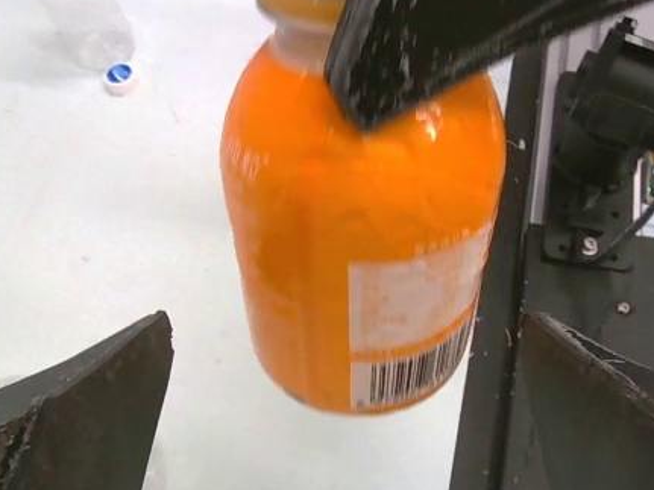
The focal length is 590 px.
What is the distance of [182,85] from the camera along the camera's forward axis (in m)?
0.585

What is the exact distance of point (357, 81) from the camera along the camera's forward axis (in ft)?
0.308

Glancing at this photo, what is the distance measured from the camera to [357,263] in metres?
0.115

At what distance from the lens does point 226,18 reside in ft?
2.046

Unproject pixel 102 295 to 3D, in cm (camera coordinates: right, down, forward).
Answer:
(-18.2, 4.1, 48.7)

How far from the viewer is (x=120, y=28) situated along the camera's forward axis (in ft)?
1.933

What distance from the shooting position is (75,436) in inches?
3.85

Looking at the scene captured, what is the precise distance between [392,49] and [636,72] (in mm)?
346

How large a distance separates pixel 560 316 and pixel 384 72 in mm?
399

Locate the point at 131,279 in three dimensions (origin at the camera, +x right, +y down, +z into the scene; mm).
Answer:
(-160, 29, 491)

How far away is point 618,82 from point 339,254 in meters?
0.338

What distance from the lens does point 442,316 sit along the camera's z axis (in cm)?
13.1

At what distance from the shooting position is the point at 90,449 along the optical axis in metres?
0.104

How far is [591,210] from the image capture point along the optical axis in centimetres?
47.3

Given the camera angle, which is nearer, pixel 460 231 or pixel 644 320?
pixel 460 231

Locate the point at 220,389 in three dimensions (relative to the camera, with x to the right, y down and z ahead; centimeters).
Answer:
(-7.9, 10.8, 44.3)

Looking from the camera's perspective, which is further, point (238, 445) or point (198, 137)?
point (198, 137)

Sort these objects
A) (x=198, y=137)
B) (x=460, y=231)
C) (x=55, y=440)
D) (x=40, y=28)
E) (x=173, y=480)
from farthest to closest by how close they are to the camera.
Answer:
(x=40, y=28) → (x=198, y=137) → (x=173, y=480) → (x=460, y=231) → (x=55, y=440)

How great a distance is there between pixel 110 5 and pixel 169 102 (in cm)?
10.4

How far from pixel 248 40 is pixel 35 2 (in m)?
0.247

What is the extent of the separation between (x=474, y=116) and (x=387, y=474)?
0.349 meters

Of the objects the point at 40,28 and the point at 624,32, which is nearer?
the point at 624,32

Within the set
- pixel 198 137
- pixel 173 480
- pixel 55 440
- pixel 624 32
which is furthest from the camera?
pixel 198 137
